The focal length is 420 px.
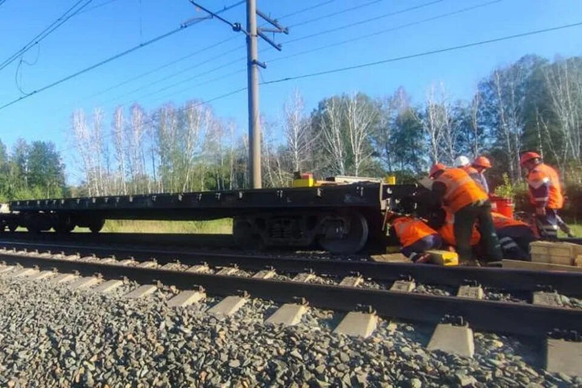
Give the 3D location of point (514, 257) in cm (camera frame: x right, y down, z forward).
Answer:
(337, 96, 630)

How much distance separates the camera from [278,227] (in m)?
8.08

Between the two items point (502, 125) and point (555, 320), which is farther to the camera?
point (502, 125)

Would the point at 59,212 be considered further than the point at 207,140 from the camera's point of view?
No

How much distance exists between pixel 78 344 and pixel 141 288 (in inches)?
78.7

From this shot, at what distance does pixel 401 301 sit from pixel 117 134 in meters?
54.4

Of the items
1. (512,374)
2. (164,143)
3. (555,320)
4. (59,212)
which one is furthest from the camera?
(164,143)

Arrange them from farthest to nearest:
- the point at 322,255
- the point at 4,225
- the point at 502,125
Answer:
the point at 502,125
the point at 4,225
the point at 322,255

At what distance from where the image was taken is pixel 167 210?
31.8 feet

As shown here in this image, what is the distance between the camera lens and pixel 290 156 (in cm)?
4759

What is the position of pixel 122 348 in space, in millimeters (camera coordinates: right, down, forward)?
(-1396, 1276, 3453)

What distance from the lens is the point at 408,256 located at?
245 inches

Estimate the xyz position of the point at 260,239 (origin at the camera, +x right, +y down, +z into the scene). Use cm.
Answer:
(-62, 91, 844)

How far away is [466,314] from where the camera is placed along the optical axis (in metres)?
3.73

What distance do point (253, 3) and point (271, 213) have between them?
28.4ft

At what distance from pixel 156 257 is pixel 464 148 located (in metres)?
43.6

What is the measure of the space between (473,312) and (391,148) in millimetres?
49599

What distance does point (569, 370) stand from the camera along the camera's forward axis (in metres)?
2.75

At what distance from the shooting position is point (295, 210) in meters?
7.78

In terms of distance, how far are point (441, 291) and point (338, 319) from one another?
4.67ft

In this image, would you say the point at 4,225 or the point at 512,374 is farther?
the point at 4,225

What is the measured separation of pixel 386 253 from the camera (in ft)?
24.1

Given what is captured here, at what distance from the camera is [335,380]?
2.72 meters
